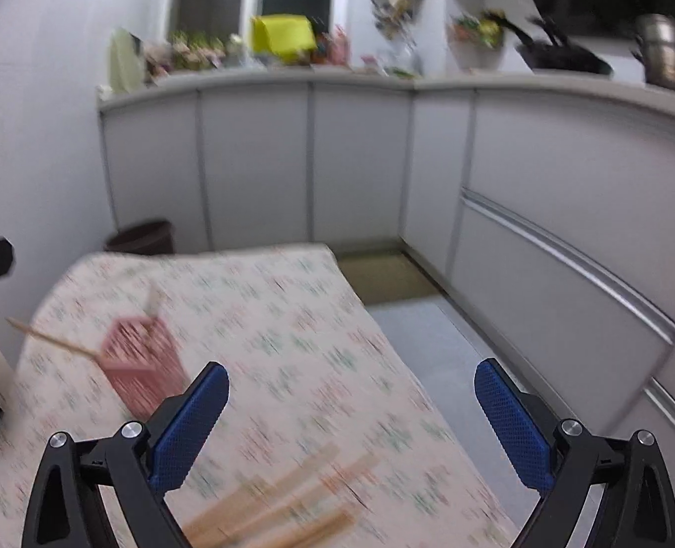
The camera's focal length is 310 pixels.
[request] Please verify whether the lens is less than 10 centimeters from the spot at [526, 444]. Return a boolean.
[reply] True
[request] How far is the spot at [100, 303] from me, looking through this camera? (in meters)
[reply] 0.458 meters.
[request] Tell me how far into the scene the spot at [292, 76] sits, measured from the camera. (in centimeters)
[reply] 88.6 centimeters.
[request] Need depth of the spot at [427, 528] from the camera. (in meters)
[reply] 0.192 meters.
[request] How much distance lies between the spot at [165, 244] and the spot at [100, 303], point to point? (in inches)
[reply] 16.6 inches.
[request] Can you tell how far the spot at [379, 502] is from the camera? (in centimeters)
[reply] 22.2 centimeters.
